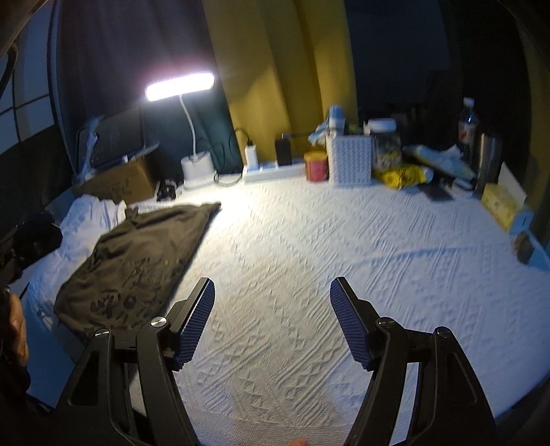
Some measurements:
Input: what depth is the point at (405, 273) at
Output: 239 mm
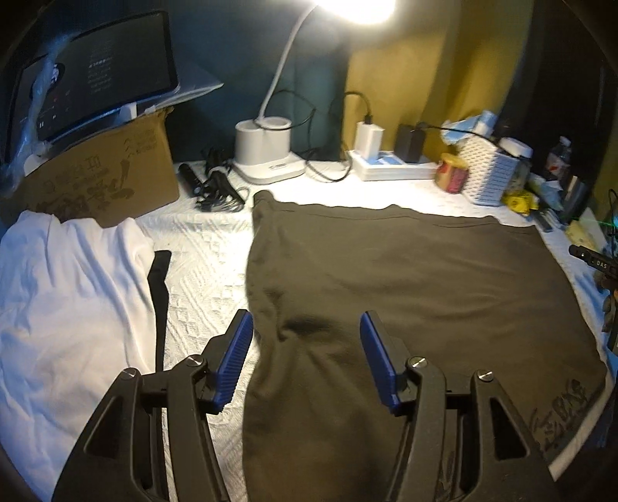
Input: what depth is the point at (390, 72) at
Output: 281 mm
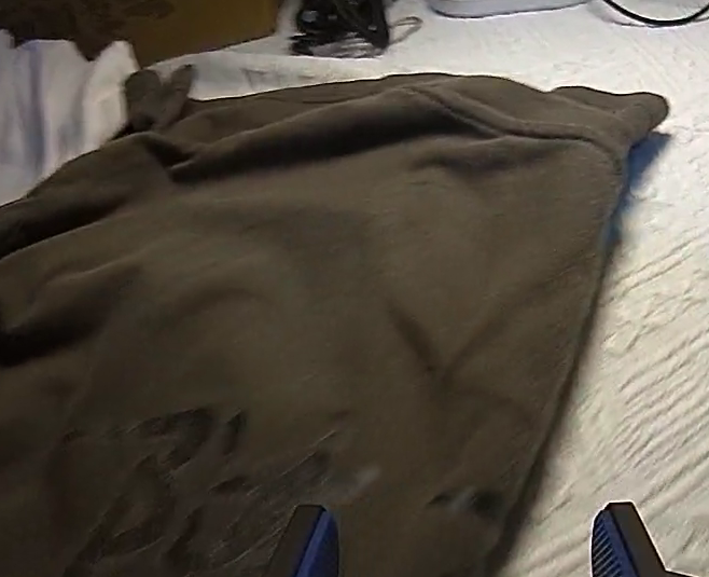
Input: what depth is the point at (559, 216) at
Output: 184 mm
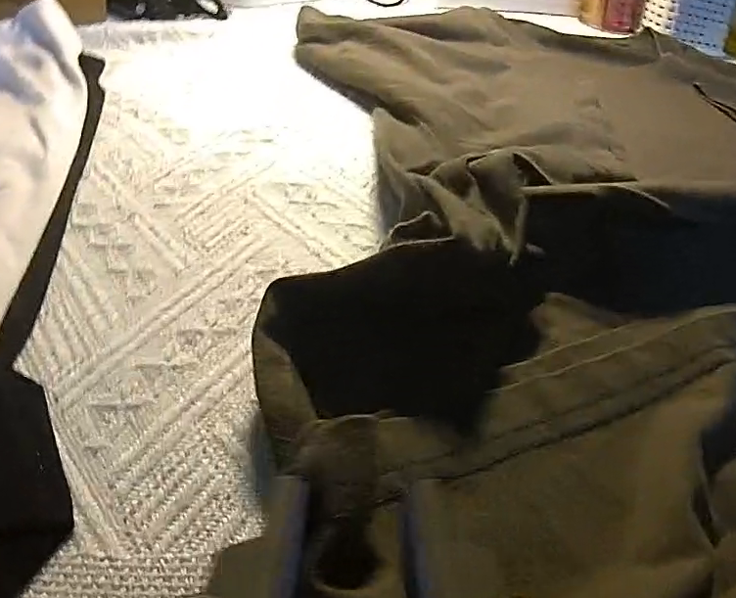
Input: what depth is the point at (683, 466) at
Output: 138 mm
